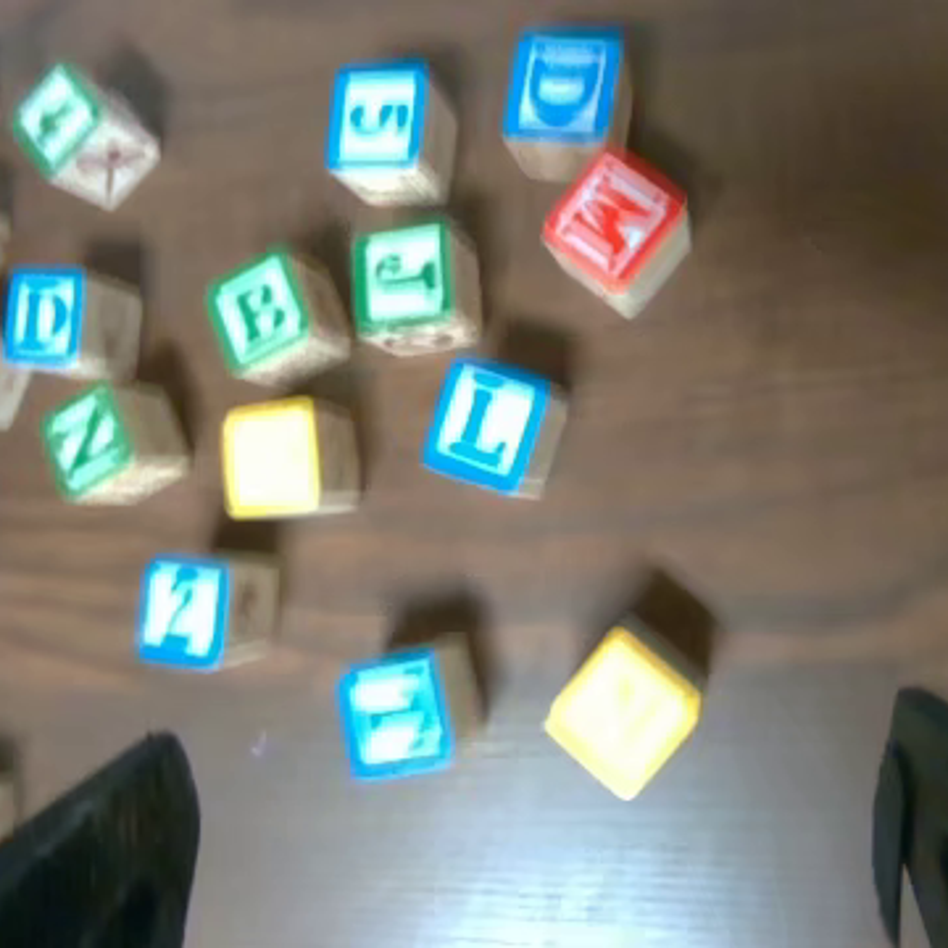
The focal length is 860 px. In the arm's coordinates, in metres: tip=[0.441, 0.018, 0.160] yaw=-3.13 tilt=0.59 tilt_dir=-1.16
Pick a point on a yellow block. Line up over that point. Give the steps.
Yellow block: at (628, 707)
Spot straight below the gripper: (641, 658)
Offset right in the picture ≈ -0.003 m
Offset up in the picture ≈ -0.013 m
Picture right, in the arm's axes = (cos(yaw), sin(yaw)) = (cos(-3.13), sin(-3.13)) = (-1.000, -0.012)
Picture up, in the arm's axes = (-sin(yaw), cos(yaw)) = (0.012, -1.000)
Move = offset right × picture right + offset up × picture up = -0.003 × (-1.000, -0.012) + (-0.013) × (0.012, -1.000) = (0.003, 0.013) m
Goal = tip + move = (0.441, 0.018) + (0.003, 0.013) = (0.444, 0.031) m
Length of the move = √(0.003² + 0.013²) = 0.013 m
Lined up to begin with (within 0.02 m)? 0.013 < 0.02, so yes
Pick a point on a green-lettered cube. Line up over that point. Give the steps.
Green-lettered cube: at (417, 262)
Spot straight below the gripper: (641, 658)
Offset right in the picture ≈ -0.063 m
Offset up in the picture ≈ 0.112 m
Picture right, in the arm's axes = (cos(yaw), sin(yaw)) = (cos(-3.13), sin(-3.13)) = (-1.000, -0.012)
Picture up, in the arm's axes = (-sin(yaw), cos(yaw)) = (0.012, -1.000)
Move = offset right × picture right + offset up × picture up = -0.063 × (-1.000, -0.012) + 0.112 × (0.012, -1.000) = (0.064, -0.111) m
Goal = tip + move = (0.441, 0.018) + (0.064, -0.111) = (0.505, -0.093) m
Length of the move = √(0.064² + (-0.111)²) = 0.128 m
Lined up to begin with (within 0.02 m)? 0.128 ≥ 0.02, so no
